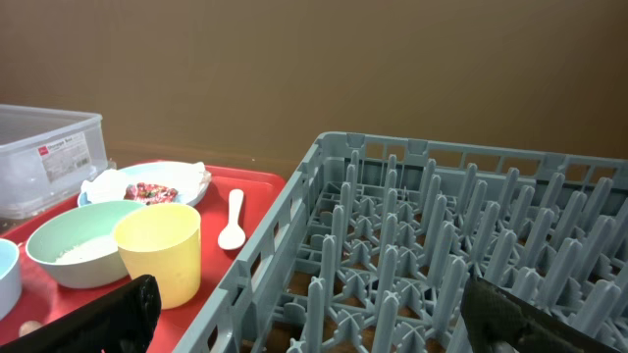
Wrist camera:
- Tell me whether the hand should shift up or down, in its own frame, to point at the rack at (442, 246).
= down
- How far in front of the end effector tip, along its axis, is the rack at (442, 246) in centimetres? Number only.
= 18.1
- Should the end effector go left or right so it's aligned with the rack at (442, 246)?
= right
